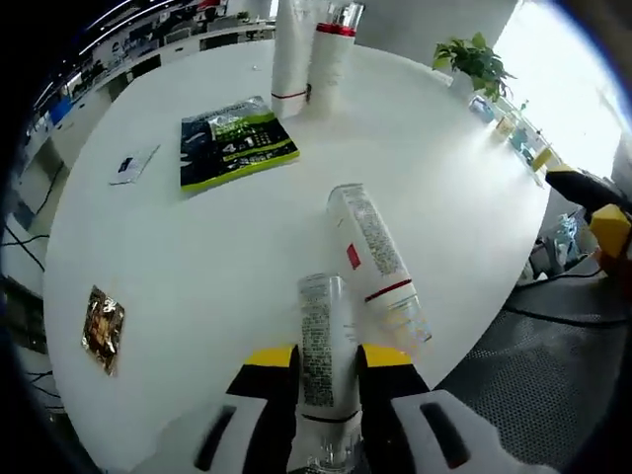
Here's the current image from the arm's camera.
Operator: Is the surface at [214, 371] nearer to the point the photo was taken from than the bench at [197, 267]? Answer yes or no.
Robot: Yes
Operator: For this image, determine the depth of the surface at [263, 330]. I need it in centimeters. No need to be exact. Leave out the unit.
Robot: 12
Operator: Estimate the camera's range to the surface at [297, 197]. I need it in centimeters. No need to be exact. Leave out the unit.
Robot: 17
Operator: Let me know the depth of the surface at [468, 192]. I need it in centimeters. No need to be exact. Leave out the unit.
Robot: 23
